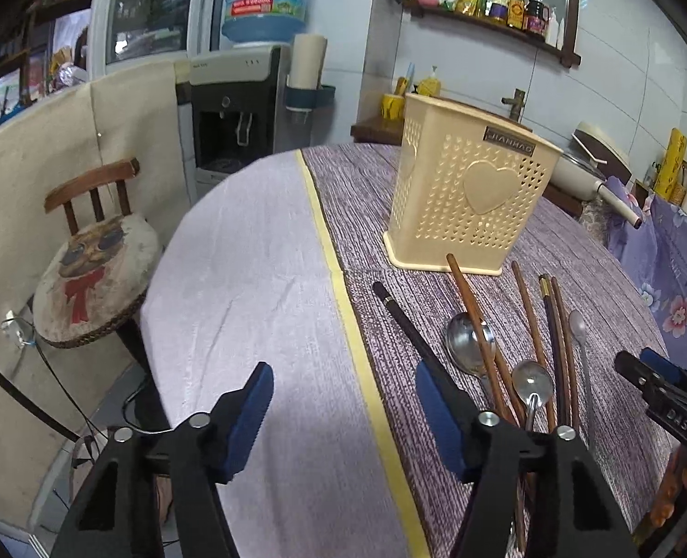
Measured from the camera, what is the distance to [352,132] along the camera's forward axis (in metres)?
0.811

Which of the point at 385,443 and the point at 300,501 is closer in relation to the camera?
the point at 300,501

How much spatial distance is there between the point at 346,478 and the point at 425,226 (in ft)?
0.660

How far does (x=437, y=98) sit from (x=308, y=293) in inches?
32.87

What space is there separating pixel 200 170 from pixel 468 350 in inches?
37.94

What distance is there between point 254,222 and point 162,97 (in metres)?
0.722

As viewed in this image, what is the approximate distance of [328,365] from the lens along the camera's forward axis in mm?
179

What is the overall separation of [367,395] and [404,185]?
0.172 meters

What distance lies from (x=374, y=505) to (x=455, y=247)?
8.76 inches

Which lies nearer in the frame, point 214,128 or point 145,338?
point 145,338

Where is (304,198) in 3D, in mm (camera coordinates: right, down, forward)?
(-49, -102, 344)

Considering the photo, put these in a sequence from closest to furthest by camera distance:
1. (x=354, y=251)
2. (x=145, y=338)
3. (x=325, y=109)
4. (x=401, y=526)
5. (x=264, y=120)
(x=401, y=526)
(x=145, y=338)
(x=354, y=251)
(x=264, y=120)
(x=325, y=109)

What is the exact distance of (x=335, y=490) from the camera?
11.8 cm

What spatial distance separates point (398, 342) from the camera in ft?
0.653

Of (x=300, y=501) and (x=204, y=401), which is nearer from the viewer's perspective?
(x=300, y=501)

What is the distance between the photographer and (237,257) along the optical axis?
0.249 metres

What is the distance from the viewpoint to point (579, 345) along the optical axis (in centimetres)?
21.0

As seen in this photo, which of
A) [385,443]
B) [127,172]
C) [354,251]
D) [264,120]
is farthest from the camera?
[264,120]

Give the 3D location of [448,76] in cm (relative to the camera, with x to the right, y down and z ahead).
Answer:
(44.2, -86.7, 91.0)

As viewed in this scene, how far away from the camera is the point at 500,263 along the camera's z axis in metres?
0.267

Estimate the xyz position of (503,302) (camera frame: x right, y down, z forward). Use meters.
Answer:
(0.156, 0.022, 0.244)

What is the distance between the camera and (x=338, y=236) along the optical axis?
0.291 m

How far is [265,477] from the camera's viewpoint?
119mm
